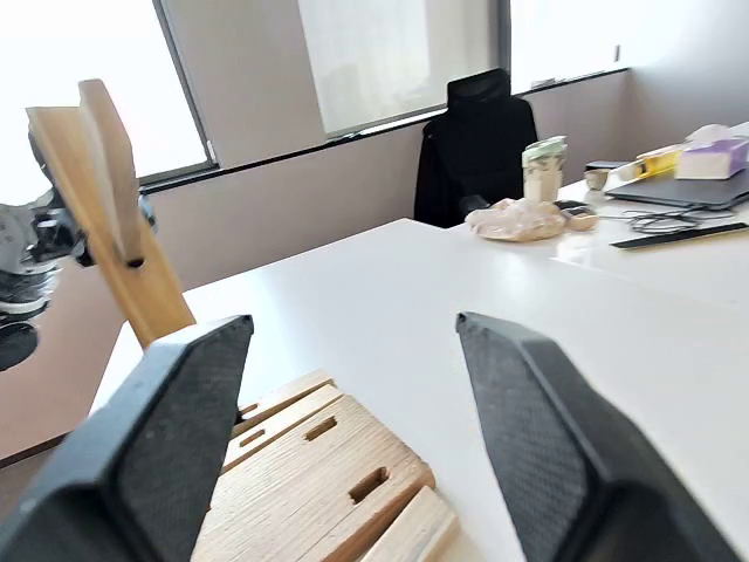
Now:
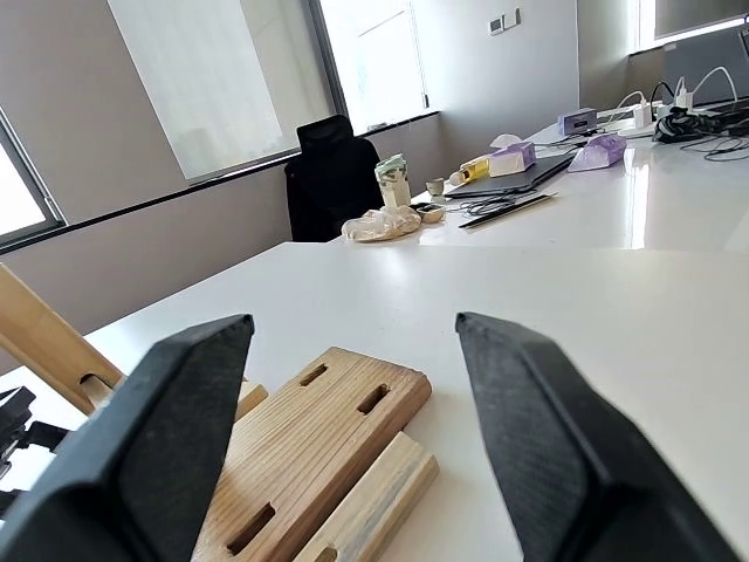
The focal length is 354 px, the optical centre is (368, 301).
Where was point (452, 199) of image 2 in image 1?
[614, 199]
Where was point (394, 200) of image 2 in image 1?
[539, 192]
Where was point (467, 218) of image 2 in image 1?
[626, 233]
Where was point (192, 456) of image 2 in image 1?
on the gripper
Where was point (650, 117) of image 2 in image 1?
out of view
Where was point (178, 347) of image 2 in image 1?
on the gripper
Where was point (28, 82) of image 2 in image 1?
[206, 25]
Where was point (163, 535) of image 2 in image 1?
on the gripper
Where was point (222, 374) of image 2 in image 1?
on the gripper
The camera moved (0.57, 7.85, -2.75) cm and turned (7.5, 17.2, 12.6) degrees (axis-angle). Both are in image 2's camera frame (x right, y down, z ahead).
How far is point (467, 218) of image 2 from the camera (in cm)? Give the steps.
Same point in image 1: (626, 233)
Lens distortion: small
Without the rotation = (626, 233) rotated by (-7.5, -17.2, -12.6) degrees = (474, 251)
Disparity in y = 251 - 218 = 33 px
Pixels from centre = 251 - 301 = -50 px
Depth = (focal length * move down - pixels from centre * move ahead) / disparity = (354 * 7.85 - (-50) * (-2.75)) / 33 = (2778.9 - 137.5) / 33 = 2641.4 / 33 = 80.0 cm
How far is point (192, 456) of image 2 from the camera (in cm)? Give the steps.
Same point in image 1: it moves with the camera, so can't triangulate
Depth ≈ 7.1 cm
